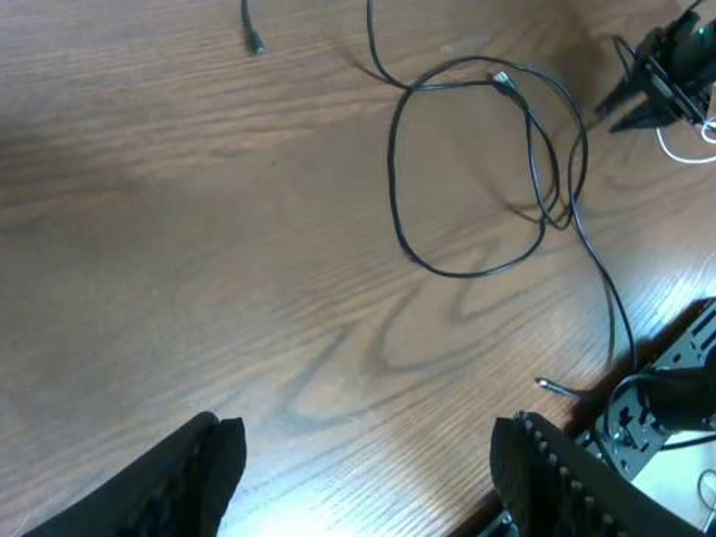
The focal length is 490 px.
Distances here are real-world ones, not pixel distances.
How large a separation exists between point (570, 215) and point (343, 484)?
15.79 inches

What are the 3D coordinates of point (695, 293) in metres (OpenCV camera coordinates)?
(0.446, 0.032, 0.622)

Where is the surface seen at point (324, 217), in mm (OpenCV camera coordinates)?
(-31, -48, 455)

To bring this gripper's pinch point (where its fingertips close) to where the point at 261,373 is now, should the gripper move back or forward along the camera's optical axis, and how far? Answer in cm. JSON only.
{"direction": "forward", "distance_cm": 30.2}

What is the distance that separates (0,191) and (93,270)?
87mm

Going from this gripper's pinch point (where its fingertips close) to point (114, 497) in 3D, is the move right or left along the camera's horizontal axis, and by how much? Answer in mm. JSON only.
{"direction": "left", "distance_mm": 33}

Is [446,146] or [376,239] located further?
[446,146]

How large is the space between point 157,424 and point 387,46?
1.454ft

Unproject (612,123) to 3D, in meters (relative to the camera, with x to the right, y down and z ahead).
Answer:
(0.349, -0.200, 0.652)

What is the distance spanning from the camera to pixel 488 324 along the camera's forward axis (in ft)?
1.610

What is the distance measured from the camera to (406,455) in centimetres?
42.2

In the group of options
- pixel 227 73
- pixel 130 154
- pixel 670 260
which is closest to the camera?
pixel 130 154

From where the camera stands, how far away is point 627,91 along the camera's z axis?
1.770 feet

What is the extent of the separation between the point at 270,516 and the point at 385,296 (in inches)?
8.15

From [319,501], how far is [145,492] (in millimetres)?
354

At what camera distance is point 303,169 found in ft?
1.510

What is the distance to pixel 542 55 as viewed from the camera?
0.635 meters

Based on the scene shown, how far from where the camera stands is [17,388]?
335mm

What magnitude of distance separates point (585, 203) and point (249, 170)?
0.407 meters

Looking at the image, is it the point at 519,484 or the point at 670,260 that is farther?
the point at 670,260

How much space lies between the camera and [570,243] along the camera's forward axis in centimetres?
56.2

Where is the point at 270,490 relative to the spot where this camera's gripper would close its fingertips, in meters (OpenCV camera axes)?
(-0.069, 0.138, 0.281)

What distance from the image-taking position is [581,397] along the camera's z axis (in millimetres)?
506

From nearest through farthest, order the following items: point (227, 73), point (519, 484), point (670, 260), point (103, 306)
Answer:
point (519, 484)
point (103, 306)
point (227, 73)
point (670, 260)

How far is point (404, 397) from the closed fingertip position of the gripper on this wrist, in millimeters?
353

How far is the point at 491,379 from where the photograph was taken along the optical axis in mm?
474

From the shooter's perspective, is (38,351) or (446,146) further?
(446,146)
